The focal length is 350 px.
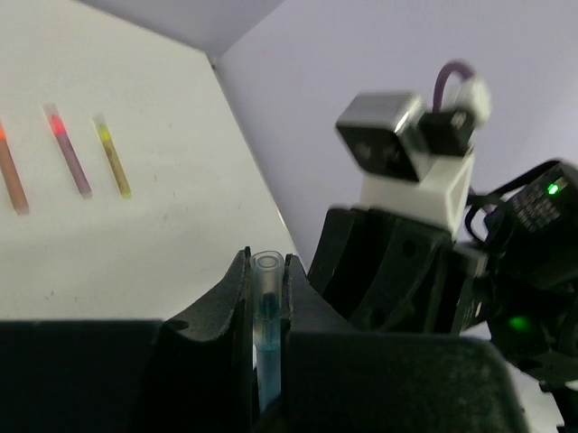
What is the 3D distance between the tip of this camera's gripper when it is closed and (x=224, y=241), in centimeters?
44.4

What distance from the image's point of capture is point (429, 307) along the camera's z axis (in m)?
0.15

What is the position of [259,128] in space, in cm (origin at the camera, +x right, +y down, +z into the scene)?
(-6.5, -21.1, 82.5)

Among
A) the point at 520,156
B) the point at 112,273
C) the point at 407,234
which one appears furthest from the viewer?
the point at 520,156

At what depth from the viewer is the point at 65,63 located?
1.518 ft

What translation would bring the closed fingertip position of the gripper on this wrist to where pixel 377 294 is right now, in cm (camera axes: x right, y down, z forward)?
(4.6, 1.6, 0.8)

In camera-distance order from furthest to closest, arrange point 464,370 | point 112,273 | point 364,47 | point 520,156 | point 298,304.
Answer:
point 364,47, point 520,156, point 112,273, point 298,304, point 464,370

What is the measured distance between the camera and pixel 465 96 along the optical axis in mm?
155

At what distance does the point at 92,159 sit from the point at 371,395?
1.602 feet

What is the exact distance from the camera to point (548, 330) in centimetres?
22.4

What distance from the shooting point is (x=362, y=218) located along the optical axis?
181mm

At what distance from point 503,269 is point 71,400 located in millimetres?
231

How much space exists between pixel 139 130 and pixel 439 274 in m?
0.49

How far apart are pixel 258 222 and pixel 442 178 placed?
21.15 inches

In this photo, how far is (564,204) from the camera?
0.18 m

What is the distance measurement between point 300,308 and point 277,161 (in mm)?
746

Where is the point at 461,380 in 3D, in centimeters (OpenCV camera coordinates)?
(1.5, 1.4, 3.1)

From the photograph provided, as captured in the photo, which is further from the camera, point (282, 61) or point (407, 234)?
point (282, 61)

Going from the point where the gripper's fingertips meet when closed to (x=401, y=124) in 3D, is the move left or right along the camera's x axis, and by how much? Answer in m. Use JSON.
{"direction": "right", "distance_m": 0.056}

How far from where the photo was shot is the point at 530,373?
0.24 m

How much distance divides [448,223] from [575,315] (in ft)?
0.42

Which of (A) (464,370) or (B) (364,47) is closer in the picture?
(A) (464,370)

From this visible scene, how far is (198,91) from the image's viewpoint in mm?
700

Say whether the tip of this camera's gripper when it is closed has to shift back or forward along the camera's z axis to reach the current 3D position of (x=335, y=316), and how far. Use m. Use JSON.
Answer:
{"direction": "back", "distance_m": 0.066}

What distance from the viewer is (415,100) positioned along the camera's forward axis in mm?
159

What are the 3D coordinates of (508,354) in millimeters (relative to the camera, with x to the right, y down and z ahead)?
(151, 92, 238)

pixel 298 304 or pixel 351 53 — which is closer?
pixel 298 304
